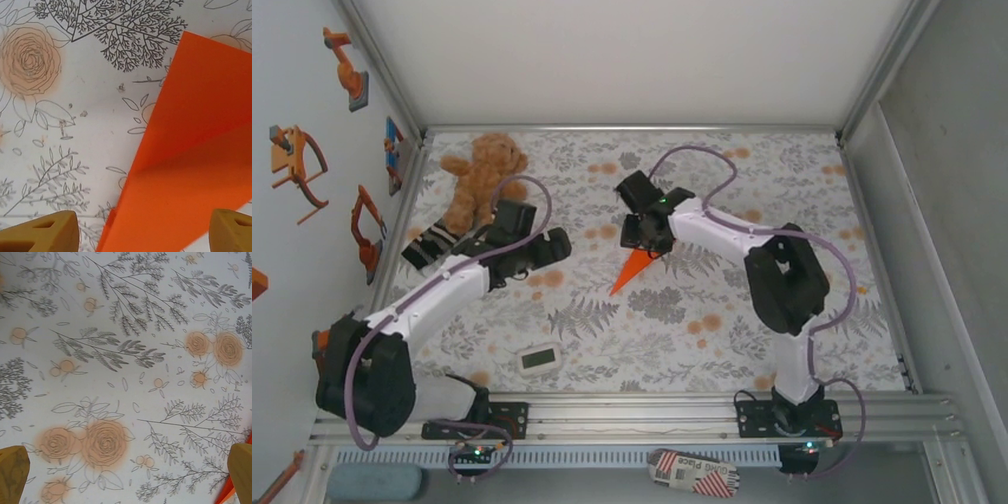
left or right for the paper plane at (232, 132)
right
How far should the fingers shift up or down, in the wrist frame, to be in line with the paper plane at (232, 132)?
13 millimetres up
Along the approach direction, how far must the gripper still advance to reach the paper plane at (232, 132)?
approx. 43 millimetres
